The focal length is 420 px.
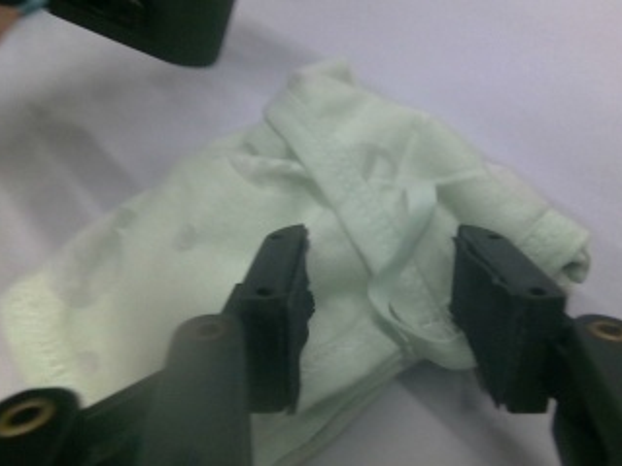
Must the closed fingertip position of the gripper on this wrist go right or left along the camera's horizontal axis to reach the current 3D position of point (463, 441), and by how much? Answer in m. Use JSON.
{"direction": "right", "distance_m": 0.019}

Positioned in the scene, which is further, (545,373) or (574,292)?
(574,292)

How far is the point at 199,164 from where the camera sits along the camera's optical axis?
0.374ft

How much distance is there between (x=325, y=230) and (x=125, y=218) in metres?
0.056

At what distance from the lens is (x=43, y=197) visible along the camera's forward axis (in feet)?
0.593

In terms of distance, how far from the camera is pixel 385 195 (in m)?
0.094

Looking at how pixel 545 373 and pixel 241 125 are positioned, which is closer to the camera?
pixel 545 373

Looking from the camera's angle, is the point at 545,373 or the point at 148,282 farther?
the point at 148,282

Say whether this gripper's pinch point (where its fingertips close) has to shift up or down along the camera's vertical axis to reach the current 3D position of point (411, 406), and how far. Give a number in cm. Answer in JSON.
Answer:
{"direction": "down", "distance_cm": 3.8}

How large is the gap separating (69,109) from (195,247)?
151 mm

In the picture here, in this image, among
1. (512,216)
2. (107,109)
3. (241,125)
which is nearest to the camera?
(512,216)

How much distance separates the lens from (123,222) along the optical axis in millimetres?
115

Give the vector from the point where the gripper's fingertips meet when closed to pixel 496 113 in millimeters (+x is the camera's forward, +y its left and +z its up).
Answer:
(37, -50, 50)

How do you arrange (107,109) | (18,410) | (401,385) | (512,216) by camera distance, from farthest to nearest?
(107,109), (401,385), (512,216), (18,410)

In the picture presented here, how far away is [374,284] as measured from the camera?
0.291 feet

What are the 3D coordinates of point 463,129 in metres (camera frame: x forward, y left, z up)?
(0.149, -0.055, 0.038)

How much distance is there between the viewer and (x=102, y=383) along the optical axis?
3.72 inches

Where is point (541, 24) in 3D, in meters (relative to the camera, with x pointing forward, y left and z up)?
(0.169, -0.097, 0.088)

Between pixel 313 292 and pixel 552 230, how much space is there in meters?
0.052

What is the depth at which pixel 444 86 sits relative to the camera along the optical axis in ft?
0.534

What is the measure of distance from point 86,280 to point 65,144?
0.381 feet

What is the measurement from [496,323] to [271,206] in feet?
0.184

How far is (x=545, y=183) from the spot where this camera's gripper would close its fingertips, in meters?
0.064

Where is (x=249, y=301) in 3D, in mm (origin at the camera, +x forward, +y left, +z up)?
(70, 10, -11)

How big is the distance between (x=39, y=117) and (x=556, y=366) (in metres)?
0.235

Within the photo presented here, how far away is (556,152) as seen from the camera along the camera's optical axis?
134 mm

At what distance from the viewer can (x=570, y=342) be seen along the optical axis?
61 millimetres
